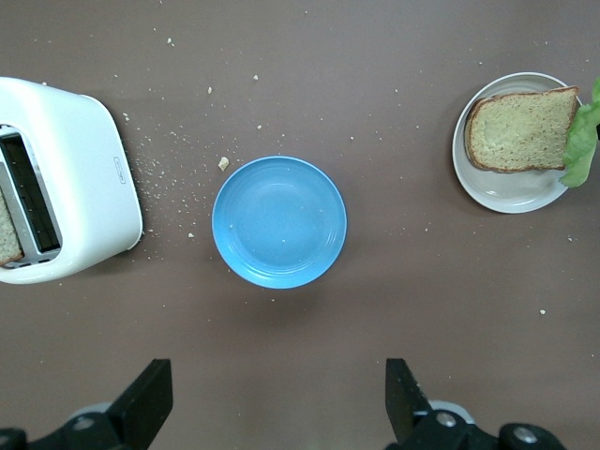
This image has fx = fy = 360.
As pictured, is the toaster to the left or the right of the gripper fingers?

left

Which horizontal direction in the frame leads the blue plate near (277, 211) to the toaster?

left

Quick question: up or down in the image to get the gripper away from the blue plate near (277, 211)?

down

